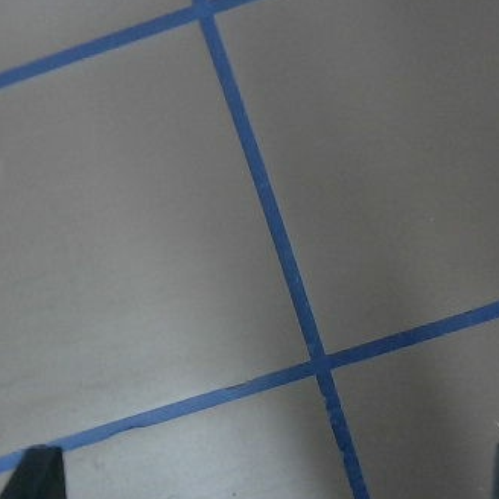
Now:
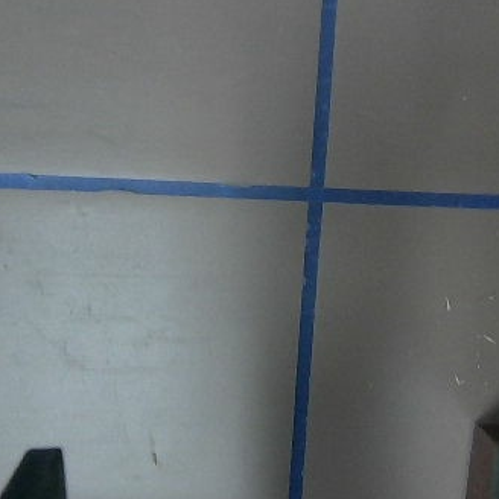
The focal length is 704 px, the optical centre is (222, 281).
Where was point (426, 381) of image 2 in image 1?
out of view
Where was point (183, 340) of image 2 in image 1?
out of view
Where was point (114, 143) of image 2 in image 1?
[107, 386]
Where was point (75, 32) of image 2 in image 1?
[35, 295]
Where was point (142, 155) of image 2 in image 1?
[137, 388]
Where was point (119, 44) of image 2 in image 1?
[79, 291]
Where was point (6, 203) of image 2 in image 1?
hidden
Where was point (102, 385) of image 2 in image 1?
out of view
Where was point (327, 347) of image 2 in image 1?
out of view
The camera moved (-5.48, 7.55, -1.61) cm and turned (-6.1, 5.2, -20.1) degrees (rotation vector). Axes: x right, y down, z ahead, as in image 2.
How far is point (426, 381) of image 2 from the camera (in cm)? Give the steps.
In image 1: out of view, so can't triangulate
Depth by eye ≈ 48.6 cm
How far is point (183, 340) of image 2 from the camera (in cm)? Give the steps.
In image 1: out of view, so can't triangulate
Depth by eye ≈ 48.1 cm
